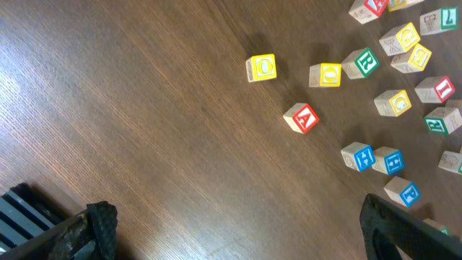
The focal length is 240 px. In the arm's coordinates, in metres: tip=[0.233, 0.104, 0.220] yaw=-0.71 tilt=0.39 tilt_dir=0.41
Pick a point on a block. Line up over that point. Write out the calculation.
Block: pixel (300, 116)
Where the gripper would land: (199, 137)
Error right in the image ~ 0.132 m
Error up in the image ~ 0.030 m
Image right, in the arm's axes = (cos(yaw), sin(yaw)) = (cos(-0.71), sin(-0.71)) = (0.758, -0.652)
Image up, in the arm's axes = (-sin(yaw), cos(yaw)) = (0.652, 0.758)
Move = error right * image right + error up * image up = 0.132 * (0.758, -0.652) + 0.030 * (0.652, 0.758) = (0.120, -0.063) m
Goal = tip + move = (0.233, 0.104) + (0.120, -0.063) = (0.353, 0.041) m
Length of the move = sqrt(0.120**2 + (-0.063)**2) = 0.136 m
Already lined up (within 0.02 m)? 0.136 >= 0.02, so no
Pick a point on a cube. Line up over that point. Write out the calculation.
Cube: pixel (401, 38)
Where the gripper would land: (199, 137)
Error right in the image ~ 0.279 m
Error up in the image ~ 0.141 m
Image right, in the arm's axes = (cos(yaw), sin(yaw)) = (cos(-0.71), sin(-0.71)) = (0.758, -0.652)
Image up, in the arm's axes = (-sin(yaw), cos(yaw)) = (0.652, 0.758)
Move = error right * image right + error up * image up = 0.279 * (0.758, -0.652) + 0.141 * (0.652, 0.758) = (0.303, -0.075) m
Goal = tip + move = (0.233, 0.104) + (0.303, -0.075) = (0.536, 0.029) m
Length of the move = sqrt(0.303**2 + (-0.075)**2) = 0.312 m
Already lined up (within 0.02 m)? 0.312 >= 0.02, so no
